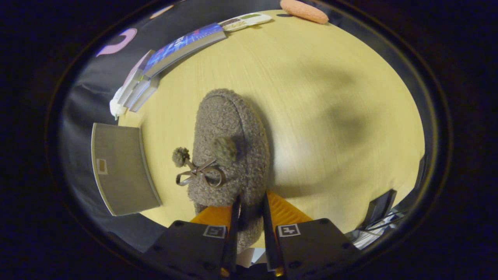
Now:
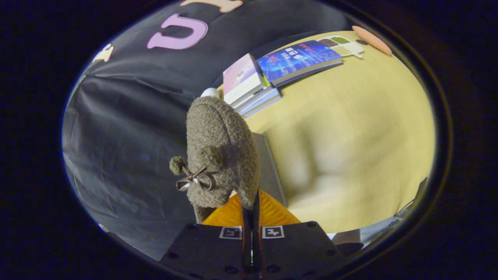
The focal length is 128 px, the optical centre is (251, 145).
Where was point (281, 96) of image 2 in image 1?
[156, 88]
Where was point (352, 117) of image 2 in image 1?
[200, 96]
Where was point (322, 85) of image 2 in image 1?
[186, 67]
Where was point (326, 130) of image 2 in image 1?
[173, 117]
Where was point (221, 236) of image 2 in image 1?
on the gripper
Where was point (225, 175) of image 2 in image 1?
moved
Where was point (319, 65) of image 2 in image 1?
[189, 47]
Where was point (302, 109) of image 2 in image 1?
[162, 97]
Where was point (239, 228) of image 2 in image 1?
on the gripper
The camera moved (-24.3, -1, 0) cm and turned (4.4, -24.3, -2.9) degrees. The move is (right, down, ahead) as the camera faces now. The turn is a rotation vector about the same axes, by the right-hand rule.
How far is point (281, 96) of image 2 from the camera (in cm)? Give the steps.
In image 1: (156, 88)
Lens distortion: too large to triangulate
Depth by eye: about 36.8 cm
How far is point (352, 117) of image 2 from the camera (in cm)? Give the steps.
In image 1: (200, 96)
Lens distortion: too large to triangulate
Depth by eye: about 23.6 cm
